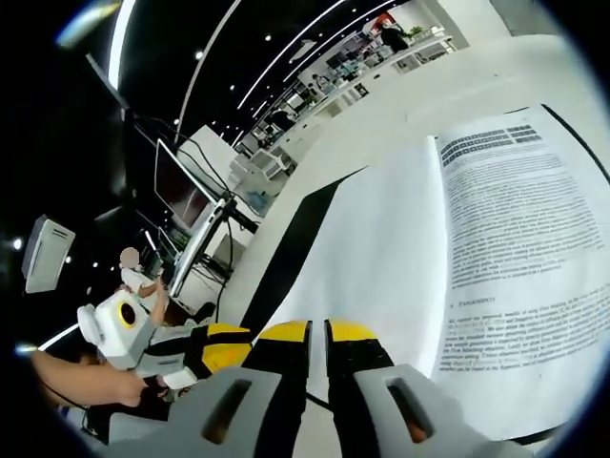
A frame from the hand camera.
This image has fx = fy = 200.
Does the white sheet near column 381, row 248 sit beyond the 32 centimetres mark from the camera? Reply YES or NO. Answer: NO
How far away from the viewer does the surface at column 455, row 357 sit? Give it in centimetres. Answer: 7.5 centimetres
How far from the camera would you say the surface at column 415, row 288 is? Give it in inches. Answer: 4.9 inches
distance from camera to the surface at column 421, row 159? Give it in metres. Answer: 0.203 metres
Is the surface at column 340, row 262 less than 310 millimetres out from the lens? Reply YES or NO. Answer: YES
